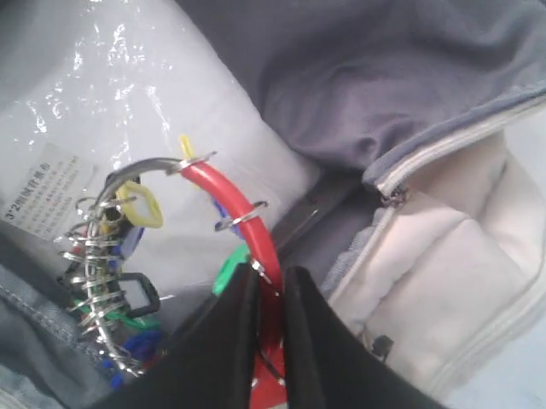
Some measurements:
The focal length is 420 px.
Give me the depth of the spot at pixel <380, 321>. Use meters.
0.206 meters
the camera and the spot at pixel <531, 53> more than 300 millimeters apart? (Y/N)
N
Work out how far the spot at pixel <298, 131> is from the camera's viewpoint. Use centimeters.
23.4 centimeters
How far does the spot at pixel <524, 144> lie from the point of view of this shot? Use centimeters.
36.4 centimeters
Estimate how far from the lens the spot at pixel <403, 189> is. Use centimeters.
19.7 centimeters
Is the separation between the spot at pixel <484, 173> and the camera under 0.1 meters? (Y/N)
N
